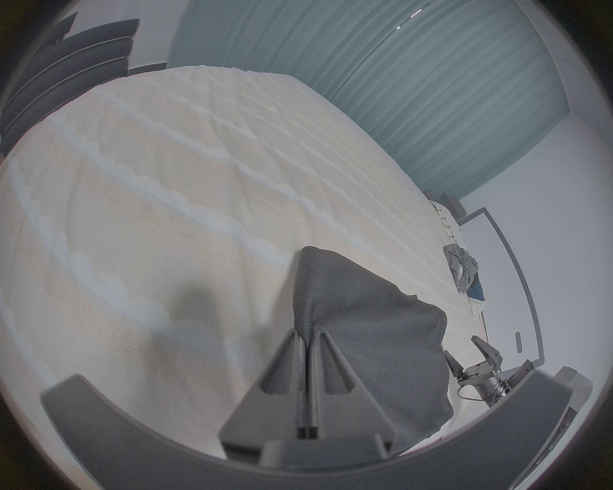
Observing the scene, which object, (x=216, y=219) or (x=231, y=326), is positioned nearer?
(x=231, y=326)

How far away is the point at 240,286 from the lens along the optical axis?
10.3cm

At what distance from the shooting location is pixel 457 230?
1.005 m

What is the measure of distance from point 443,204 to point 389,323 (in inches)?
80.23

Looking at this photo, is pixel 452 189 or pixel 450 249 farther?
pixel 452 189

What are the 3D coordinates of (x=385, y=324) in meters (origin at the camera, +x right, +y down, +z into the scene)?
(0.088, 0.087, 0.162)

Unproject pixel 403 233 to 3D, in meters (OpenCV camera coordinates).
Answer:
(0.225, -0.027, 0.348)

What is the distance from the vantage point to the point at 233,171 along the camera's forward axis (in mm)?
146

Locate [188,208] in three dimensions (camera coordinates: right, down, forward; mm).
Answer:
(-86, -27, 105)

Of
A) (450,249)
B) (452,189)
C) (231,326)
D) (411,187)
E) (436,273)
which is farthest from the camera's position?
(452,189)

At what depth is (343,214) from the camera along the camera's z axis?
22.6 centimetres

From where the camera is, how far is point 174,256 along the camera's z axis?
8.6 cm

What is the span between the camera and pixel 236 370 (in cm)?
7.6

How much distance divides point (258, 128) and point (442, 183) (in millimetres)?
1962

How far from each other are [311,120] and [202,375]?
0.507 metres

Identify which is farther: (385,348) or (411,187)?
(411,187)

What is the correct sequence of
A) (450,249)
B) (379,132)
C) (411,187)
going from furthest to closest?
(379,132) → (411,187) → (450,249)

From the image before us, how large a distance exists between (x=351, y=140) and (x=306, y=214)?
492 mm

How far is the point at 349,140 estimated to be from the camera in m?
0.490

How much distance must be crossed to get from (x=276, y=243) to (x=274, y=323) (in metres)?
0.065

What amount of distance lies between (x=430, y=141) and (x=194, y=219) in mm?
1794

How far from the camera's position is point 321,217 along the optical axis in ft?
0.631

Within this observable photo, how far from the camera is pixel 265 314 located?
0.107 m
